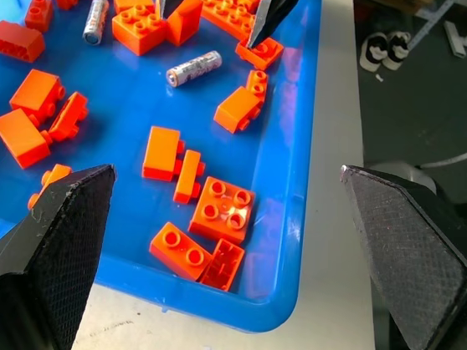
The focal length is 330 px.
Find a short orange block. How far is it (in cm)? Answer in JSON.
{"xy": [179, 253], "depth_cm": 16.5}
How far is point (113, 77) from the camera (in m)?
0.239
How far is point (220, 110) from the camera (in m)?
0.225
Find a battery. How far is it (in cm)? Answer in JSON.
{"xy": [207, 62], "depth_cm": 24.9}
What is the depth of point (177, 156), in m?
0.210
